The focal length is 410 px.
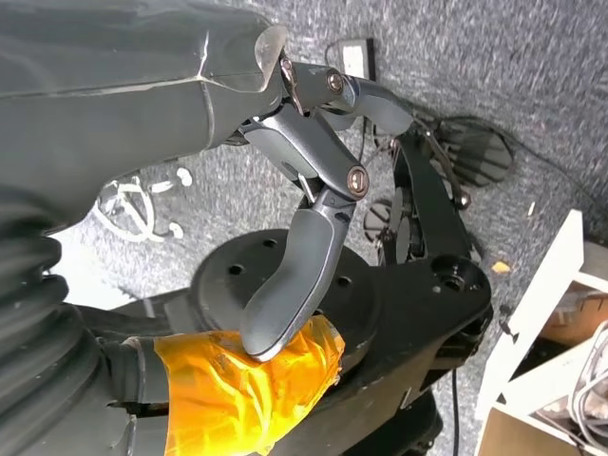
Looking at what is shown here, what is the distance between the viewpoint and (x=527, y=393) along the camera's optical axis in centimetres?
65.5

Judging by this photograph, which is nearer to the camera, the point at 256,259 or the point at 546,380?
the point at 256,259

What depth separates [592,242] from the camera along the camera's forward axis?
23.04 inches

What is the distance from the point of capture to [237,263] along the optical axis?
0.248 metres

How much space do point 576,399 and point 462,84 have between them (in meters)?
0.521

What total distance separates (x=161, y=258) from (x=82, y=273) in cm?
55.8

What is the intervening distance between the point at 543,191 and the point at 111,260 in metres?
1.419

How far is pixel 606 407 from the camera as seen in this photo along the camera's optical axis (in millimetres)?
633

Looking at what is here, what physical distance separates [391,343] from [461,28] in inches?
20.25

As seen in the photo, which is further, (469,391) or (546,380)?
(469,391)

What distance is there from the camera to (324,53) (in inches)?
28.40

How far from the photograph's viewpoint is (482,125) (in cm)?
61.6

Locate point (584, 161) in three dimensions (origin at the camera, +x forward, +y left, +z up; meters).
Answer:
(0.564, -0.413, 0.099)

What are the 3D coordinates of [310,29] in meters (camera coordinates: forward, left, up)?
(0.716, -0.012, 0.348)

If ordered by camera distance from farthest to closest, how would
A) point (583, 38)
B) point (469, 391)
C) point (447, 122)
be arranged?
1. point (469, 391)
2. point (447, 122)
3. point (583, 38)

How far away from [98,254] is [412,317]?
1521mm

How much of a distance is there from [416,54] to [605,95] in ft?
0.902

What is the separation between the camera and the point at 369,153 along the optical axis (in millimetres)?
755

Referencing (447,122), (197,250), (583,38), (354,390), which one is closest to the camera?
(354,390)

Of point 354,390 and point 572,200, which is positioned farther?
point 572,200

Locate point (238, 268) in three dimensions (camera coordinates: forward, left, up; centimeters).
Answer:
(24.8, 3.8, -2.4)

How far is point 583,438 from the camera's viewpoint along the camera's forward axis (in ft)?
2.144

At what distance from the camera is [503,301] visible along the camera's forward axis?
0.745m
